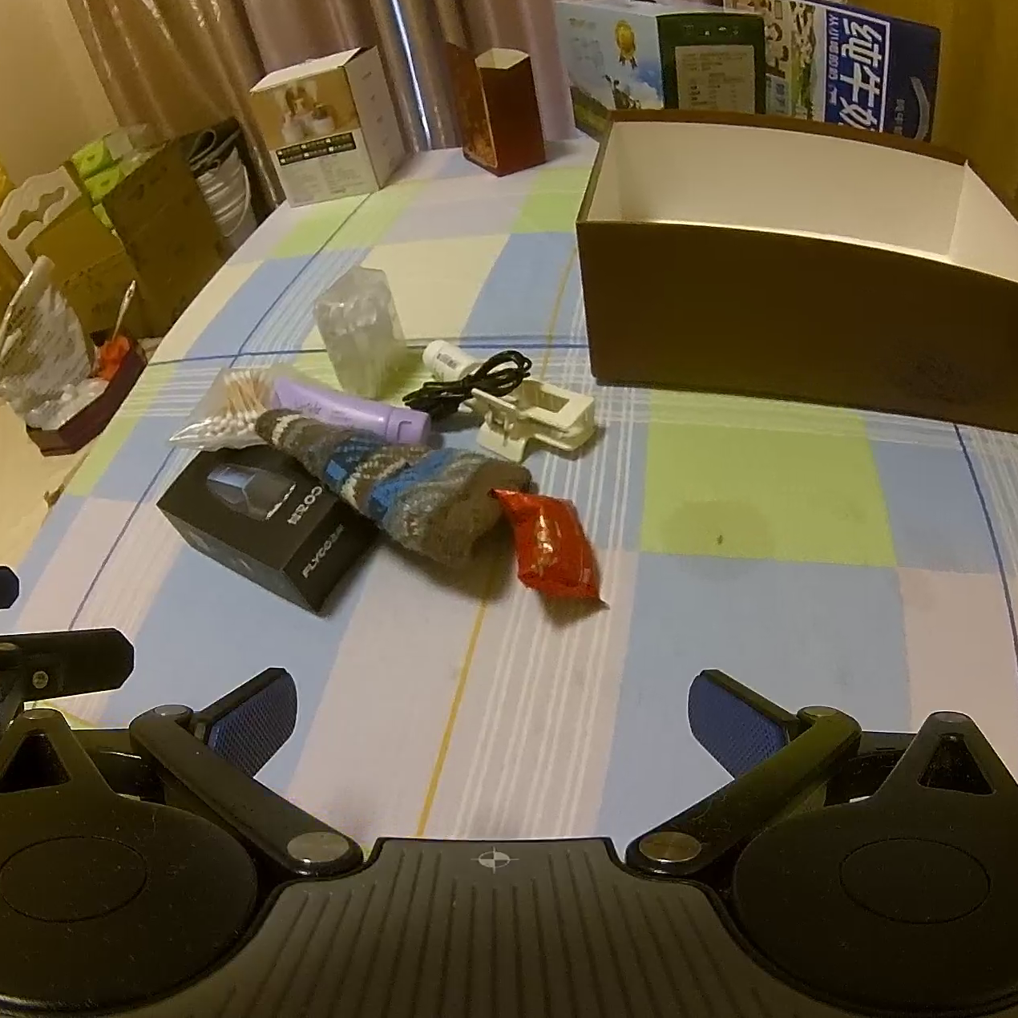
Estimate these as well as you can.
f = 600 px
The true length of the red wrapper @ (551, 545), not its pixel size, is 5.4 centimetres.
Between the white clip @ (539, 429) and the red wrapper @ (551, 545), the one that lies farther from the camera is the white clip.
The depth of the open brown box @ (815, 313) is 29.5 centimetres.
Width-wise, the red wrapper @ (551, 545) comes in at 3.7 centimetres.
